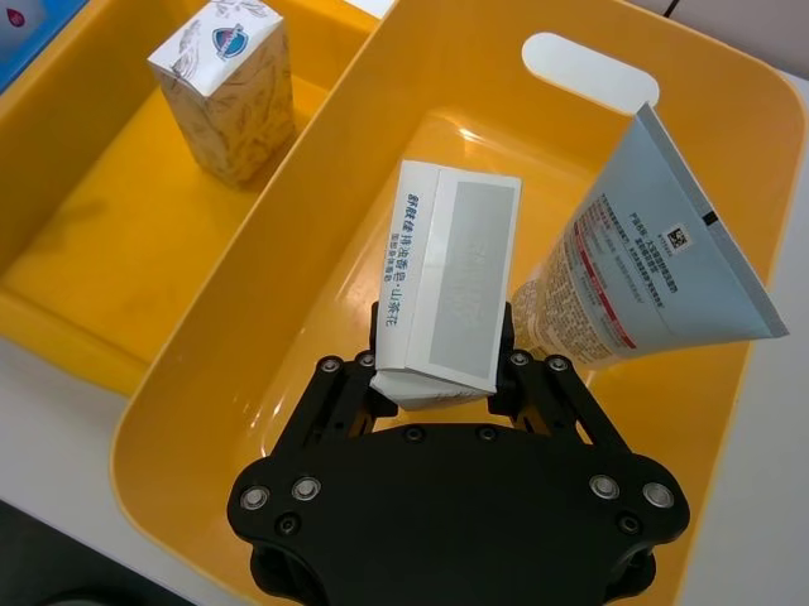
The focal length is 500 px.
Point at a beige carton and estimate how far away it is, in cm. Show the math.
Pixel: (230, 107)
Edge pixels: (174, 116), (288, 62)
Size in pixels = sqrt((288 - 174)^2 + (116 - 62)^2) = 126 px
Actual size ≈ 6.6 cm
Distance = focal length * actual size / size in pixels = 500 * 6.6 / 126 = 26.2 cm
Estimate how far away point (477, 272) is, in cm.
15.3
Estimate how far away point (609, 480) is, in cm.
11.0
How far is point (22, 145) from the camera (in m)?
0.27
